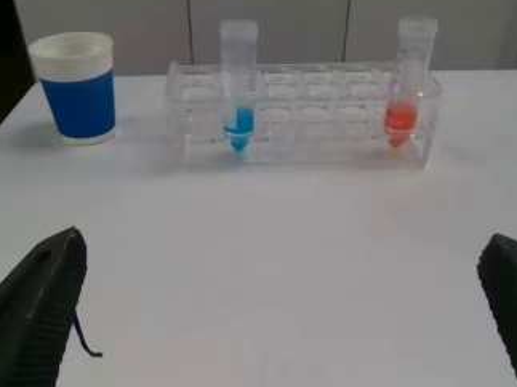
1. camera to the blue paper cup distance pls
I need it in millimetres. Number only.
506
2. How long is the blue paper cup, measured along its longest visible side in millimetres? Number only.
107
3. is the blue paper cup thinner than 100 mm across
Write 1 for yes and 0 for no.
1
